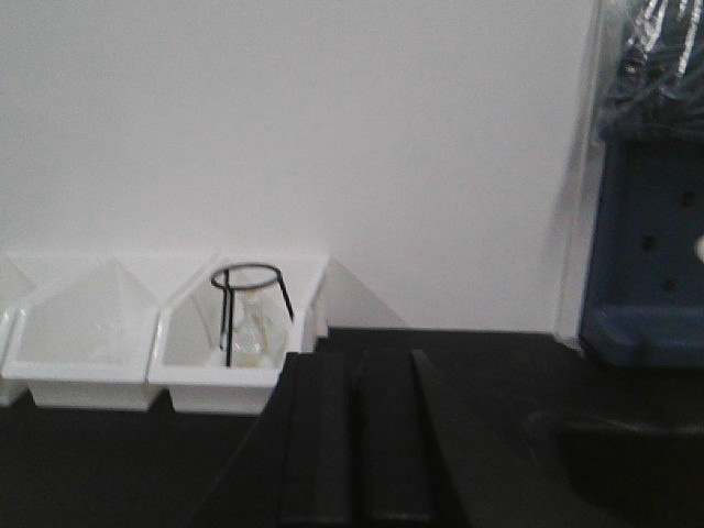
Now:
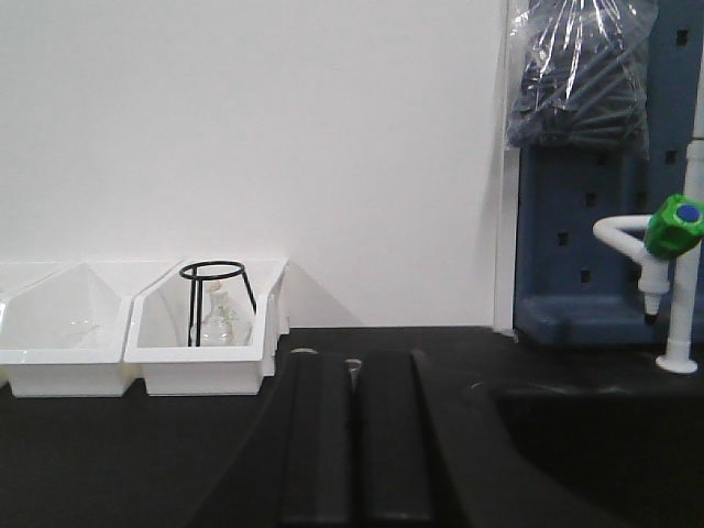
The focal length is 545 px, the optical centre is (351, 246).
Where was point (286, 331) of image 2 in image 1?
[325, 334]
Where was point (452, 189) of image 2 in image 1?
[519, 181]
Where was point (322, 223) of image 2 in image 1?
[368, 216]
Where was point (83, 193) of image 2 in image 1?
[108, 177]
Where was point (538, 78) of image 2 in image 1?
[641, 59]
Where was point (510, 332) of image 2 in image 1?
[575, 343]
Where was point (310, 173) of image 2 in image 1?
[356, 160]
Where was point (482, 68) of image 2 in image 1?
[565, 38]
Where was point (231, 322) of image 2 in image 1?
[265, 331]
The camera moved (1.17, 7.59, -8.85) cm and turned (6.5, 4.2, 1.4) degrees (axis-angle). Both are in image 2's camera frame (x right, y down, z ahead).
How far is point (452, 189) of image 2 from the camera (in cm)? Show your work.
Match in image 1: (519, 181)
Lens distortion: small
With the camera's turn undone = (519, 181) rotated by (-6.5, -4.2, -1.4) degrees = (474, 240)
Shift in y = 240 - 189 = 51 px
Pixels from centre = 240 - 246 = -6 px
Depth = (focal length * move down - pixels from centre * move ahead) / shift = (545 * 7.59 - (-6) * (-8.85)) / 51 = (4136.55 - 53.1) / 51 = 4083.45 / 51 = 80.1 cm
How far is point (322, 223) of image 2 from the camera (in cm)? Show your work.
Match in image 1: (368, 216)
Lens distortion: small
With the camera's turn undone = (368, 216) rotated by (-6.5, -4.2, -1.4) degrees = (328, 278)
Shift in y = 278 - 223 = 55 px
Pixels from centre = 278 - 246 = 32 px
Depth = (focal length * move down - pixels from centre * move ahead) / shift = (545 * 7.59 - 32 * (-8.85)) / 55 = (4136.55 - (-283.2)) / 55 = 4419.75 / 55 = 80.4 cm
